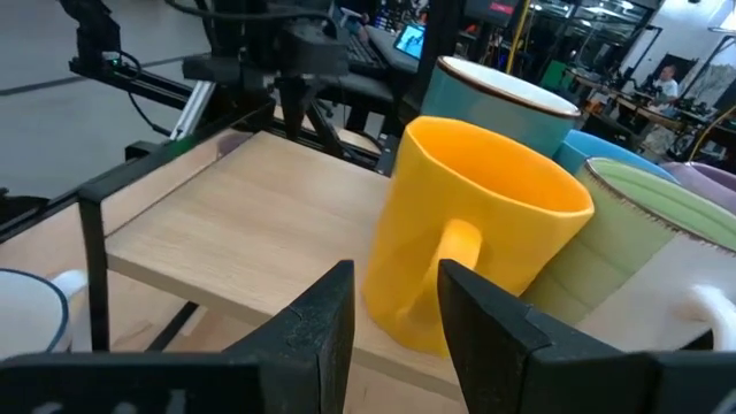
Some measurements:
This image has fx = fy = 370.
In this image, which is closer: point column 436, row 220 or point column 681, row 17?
point column 436, row 220

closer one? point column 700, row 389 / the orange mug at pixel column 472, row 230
point column 700, row 389

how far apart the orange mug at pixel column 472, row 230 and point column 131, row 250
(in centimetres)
17

